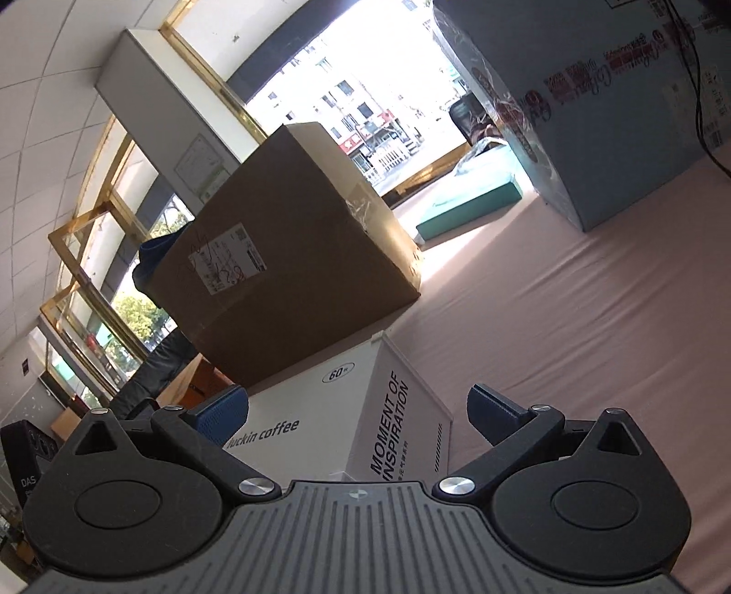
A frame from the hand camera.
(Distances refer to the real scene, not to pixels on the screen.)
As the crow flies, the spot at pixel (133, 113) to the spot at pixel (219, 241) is 2.00 m.
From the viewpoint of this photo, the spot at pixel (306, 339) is 0.53 m away.
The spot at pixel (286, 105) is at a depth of 3.28 m.
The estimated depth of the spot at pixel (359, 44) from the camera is 2.86 m.
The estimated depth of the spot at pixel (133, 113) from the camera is 1.57 m.
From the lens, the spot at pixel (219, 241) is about 0.47 m away.
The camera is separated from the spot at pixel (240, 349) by 0.58 m.
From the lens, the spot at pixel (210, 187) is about 1.79 m away.
